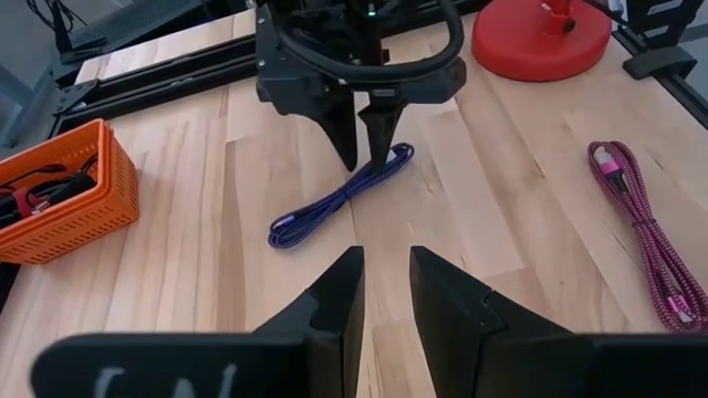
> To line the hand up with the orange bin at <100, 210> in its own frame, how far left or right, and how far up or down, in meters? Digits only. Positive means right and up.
-0.279, -0.079
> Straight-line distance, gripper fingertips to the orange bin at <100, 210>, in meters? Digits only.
0.381
